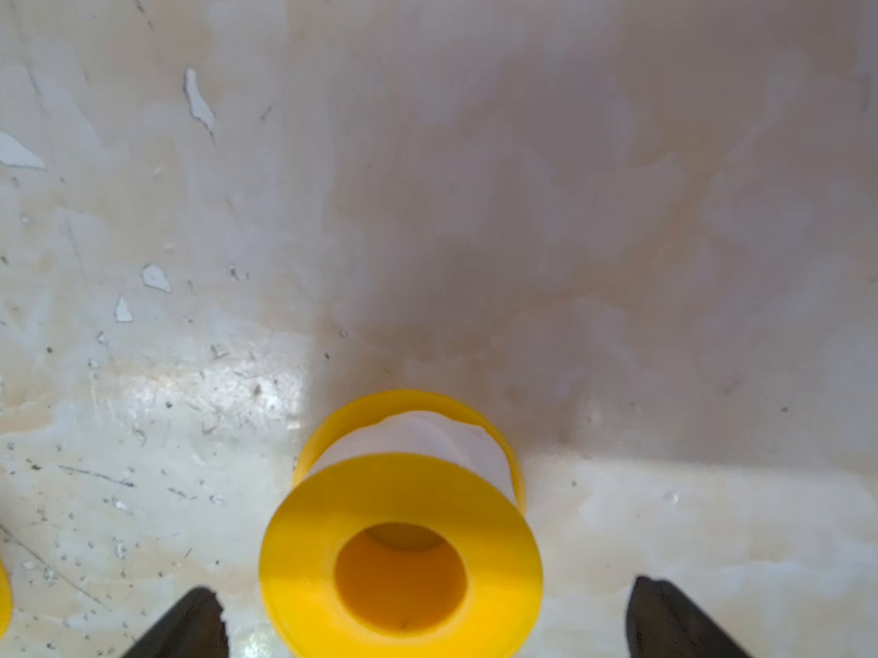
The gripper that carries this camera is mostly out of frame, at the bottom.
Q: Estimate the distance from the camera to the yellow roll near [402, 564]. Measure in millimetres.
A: It's roughly 119 millimetres from the lens.
